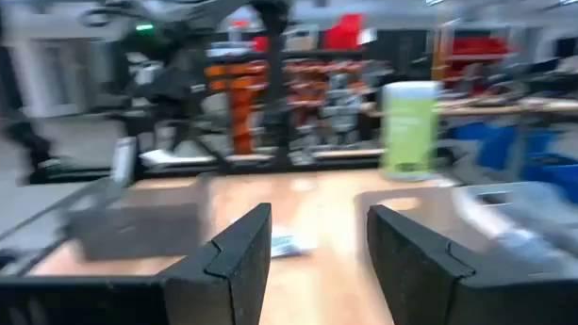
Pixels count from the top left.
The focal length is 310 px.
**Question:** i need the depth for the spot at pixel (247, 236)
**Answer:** Roughly 77 mm.

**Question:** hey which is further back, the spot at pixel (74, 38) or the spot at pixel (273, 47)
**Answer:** The more distant is the spot at pixel (74, 38).

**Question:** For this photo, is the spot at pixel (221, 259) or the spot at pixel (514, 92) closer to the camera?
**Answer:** the spot at pixel (221, 259)

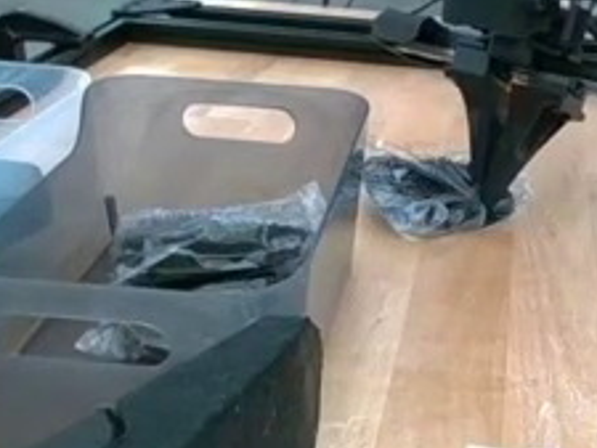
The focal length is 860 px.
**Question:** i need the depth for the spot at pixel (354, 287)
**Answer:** Roughly 443 mm.

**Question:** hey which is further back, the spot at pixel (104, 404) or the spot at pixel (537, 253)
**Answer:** The more distant is the spot at pixel (537, 253).

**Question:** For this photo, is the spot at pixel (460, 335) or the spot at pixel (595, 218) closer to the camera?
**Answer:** the spot at pixel (460, 335)

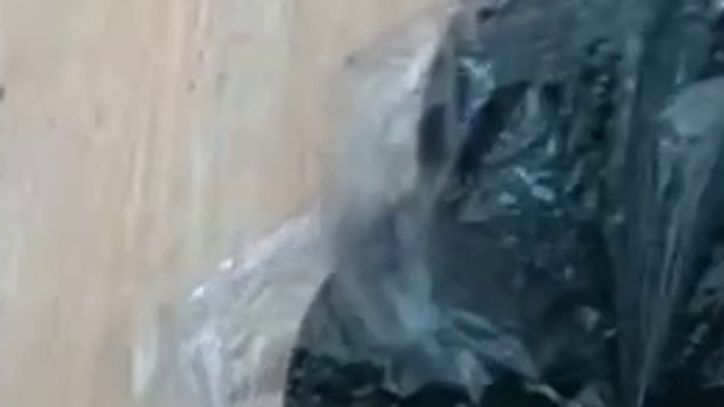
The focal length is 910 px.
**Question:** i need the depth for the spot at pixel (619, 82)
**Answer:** Roughly 98 mm.

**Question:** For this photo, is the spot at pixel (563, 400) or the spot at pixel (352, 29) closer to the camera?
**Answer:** the spot at pixel (563, 400)

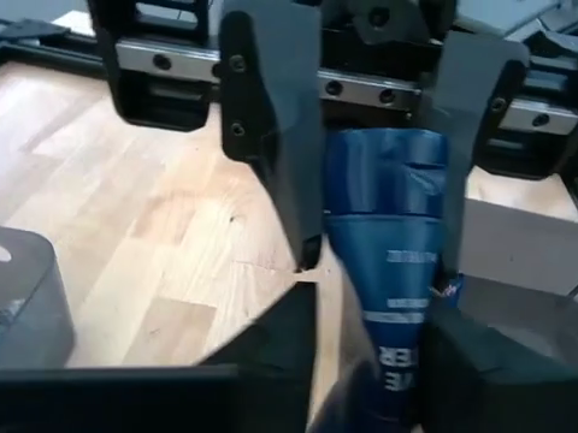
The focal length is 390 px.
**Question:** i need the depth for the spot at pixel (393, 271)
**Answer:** Roughly 81 mm.

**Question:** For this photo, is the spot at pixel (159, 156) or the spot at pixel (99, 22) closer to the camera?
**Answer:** the spot at pixel (99, 22)

